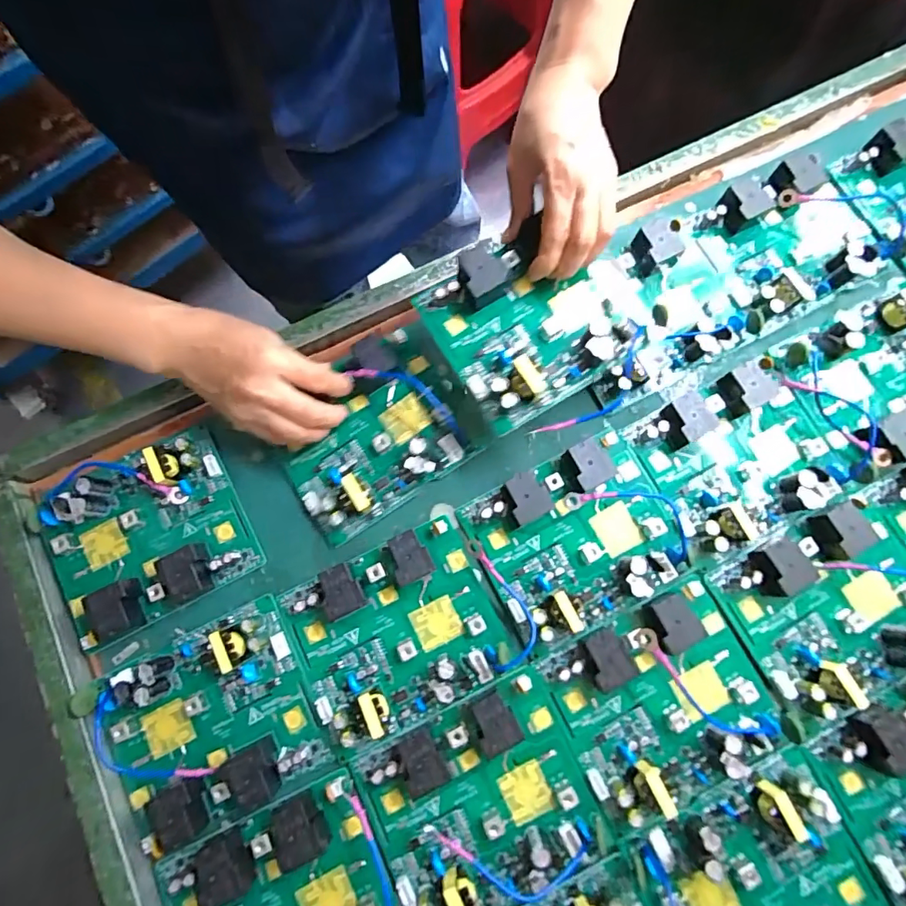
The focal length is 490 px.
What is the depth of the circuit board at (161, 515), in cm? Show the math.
Edge pixels: (53, 572), (235, 491)
Real size ≈ 13.5 cm
Apparent size = √((235 - 53)² + (572 - 491)²) = 199 px
Distance = focal length · real size / apparent size = 490 · 13.5 / 199 = 33.2 cm
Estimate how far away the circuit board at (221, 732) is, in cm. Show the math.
Edge pixels: (100, 762), (301, 662)
Real size ≈ 14.2 cm
Apparent size = √((301 - 100)² + (762 - 662)²) = 225 px
Distance = focal length · real size / apparent size = 490 · 14.2 / 225 = 30.9 cm
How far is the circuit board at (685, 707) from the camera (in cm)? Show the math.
Edge pixels: (612, 619), (712, 790)
Real size ≈ 12.5 cm
Apparent size = √((712 - 612)² + (790 - 619)²) = 198 px
Distance = focal length · real size / apparent size = 490 · 12.5 / 198 = 30.9 cm
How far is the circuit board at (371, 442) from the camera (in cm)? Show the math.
Edge pixels: (287, 475), (432, 378)
Real size ≈ 12.5 cm
Apparent size = √((432 - 287)² + (475 - 378)²) = 174 px
Distance = focal length · real size / apparent size = 490 · 12.5 / 174 = 35.2 cm
